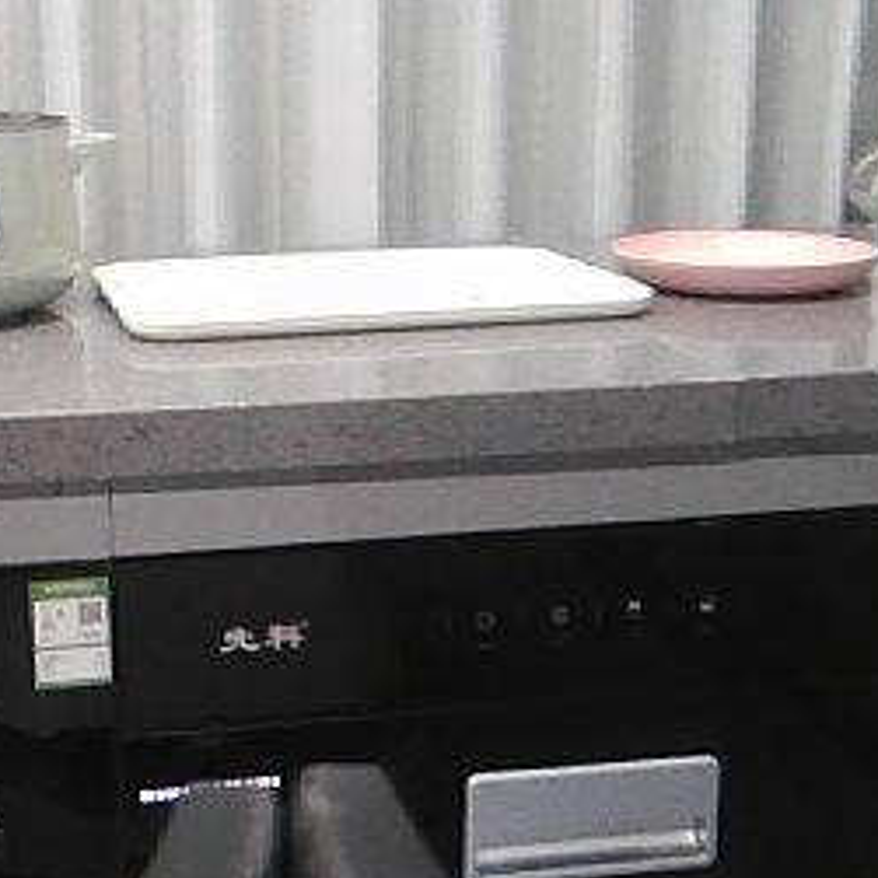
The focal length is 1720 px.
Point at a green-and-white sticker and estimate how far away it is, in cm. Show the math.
Location: (68, 606)
Edge pixels: (69, 578), (69, 687)
Span in pixels = 687 - 578 = 109 px
Real span ≈ 6.5 cm
Depth = focal length * real span / span in pixels = 1720 * 6.5 / 109 = 102.6 cm
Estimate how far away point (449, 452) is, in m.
0.985
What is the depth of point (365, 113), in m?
1.573
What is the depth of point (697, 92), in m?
1.648
